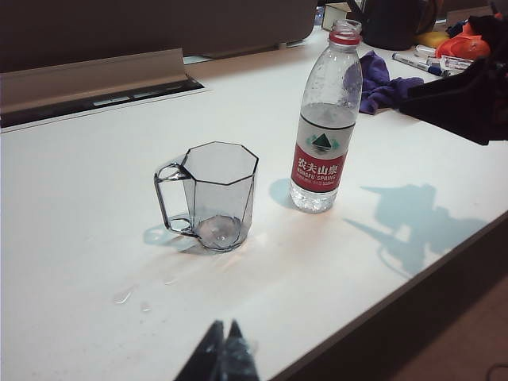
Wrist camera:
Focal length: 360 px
<question>Hey, how wide's the bottle? Roughly is fine. Reply in plain English.</question>
<answer>Something like 0.06 meters.</answer>
<question>I want to know how far the bottle is from the camera. Roughly is fine. Reply in plain English.</question>
<answer>Its depth is about 0.38 meters.</answer>
<question>Who is nearer to the camera, the purple cloth or the mug at (216, 171)? Reply in plain English.</question>
<answer>That's the mug.</answer>
<question>How long is the bottle physically? Roughly is fine. Reply in plain English.</question>
<answer>0.23 meters or so.</answer>
<question>How far from the purple cloth at (382, 93) is the bottle at (332, 94)? Roughly is fine. Reply in plain English.</question>
<answer>Approximately 0.40 meters.</answer>
